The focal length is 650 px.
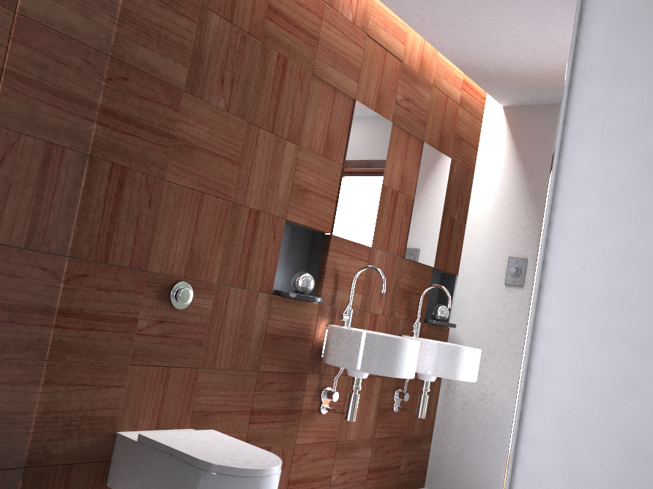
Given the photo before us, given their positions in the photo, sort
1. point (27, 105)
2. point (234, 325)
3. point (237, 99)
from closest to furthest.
point (234, 325) < point (237, 99) < point (27, 105)

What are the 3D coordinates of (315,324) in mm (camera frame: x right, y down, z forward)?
(-23, 163, 1324)

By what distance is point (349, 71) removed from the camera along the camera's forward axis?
1.39 metres

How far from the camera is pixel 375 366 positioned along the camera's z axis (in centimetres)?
122

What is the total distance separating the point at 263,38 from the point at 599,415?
44.3 inches

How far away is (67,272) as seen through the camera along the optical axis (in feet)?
6.37

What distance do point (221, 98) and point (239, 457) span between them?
872 mm

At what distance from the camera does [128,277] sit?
1.75 metres

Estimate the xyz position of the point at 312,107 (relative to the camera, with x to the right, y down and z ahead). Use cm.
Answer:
(-3, -30, 144)

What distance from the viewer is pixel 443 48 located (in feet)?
4.12

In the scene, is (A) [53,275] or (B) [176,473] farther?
(A) [53,275]

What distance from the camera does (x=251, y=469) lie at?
136cm

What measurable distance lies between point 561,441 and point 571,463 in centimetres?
3

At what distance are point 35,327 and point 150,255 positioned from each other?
1.58ft

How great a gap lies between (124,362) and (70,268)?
413 mm

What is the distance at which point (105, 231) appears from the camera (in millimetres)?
1858

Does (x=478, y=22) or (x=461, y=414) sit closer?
(x=461, y=414)

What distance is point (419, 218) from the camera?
1.22 metres

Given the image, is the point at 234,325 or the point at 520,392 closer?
the point at 520,392

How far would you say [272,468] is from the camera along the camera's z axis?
4.34ft

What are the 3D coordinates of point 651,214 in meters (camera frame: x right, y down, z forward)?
(0.49, -0.05, 0.99)

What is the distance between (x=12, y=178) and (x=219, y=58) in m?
0.69

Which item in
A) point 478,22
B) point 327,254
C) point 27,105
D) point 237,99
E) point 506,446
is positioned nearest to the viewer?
point 506,446
